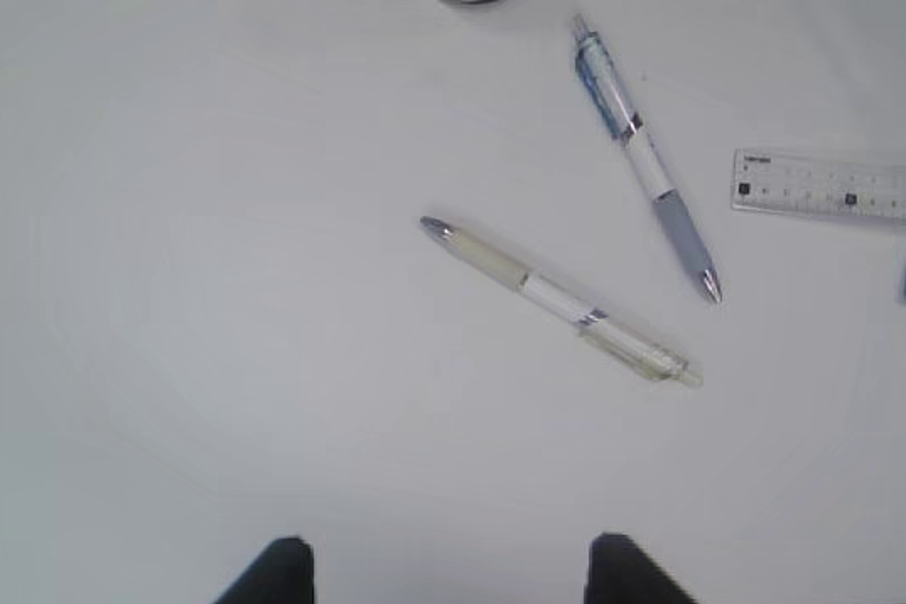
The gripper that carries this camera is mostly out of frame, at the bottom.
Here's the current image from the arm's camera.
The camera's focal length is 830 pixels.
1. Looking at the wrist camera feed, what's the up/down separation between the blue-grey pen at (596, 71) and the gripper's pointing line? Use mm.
67 millimetres up
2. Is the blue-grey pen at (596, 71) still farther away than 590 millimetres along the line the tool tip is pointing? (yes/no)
no
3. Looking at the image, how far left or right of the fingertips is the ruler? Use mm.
156 millimetres right
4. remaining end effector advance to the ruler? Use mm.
roughly 303 millimetres
